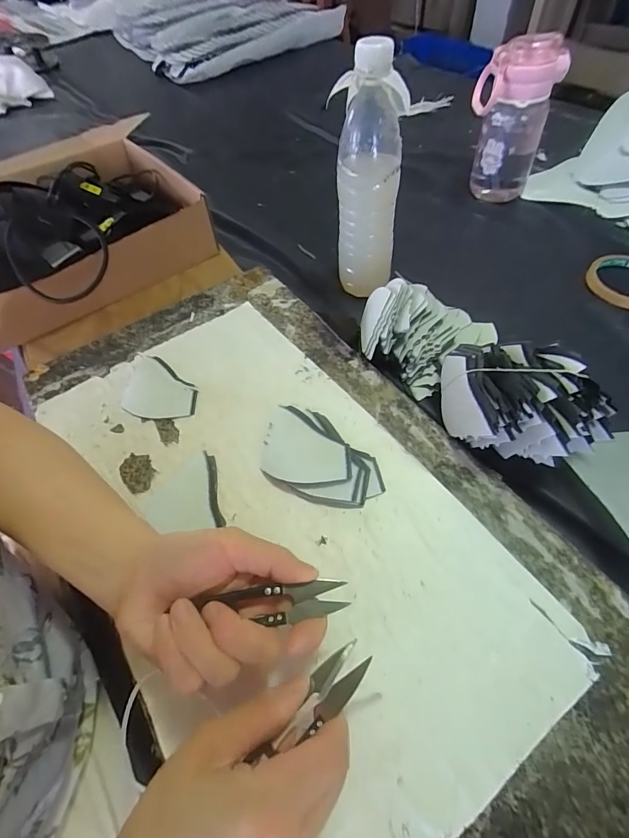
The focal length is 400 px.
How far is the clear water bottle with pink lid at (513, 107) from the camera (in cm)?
56.4
